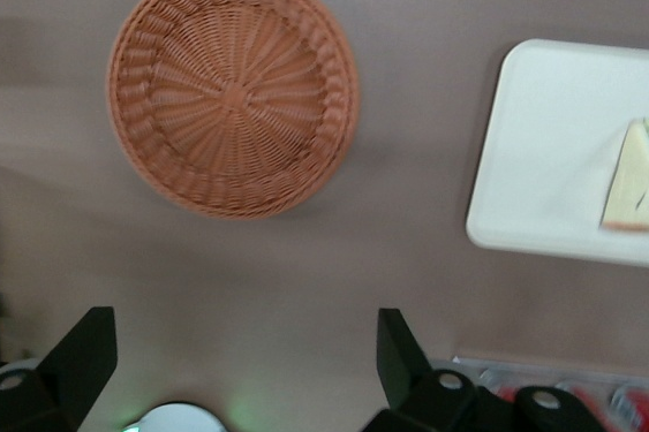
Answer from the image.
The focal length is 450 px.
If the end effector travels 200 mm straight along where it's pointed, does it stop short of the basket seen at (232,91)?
Yes
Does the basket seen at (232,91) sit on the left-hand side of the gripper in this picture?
Yes
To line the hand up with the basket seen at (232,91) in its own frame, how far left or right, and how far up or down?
49 mm left, 85 mm up
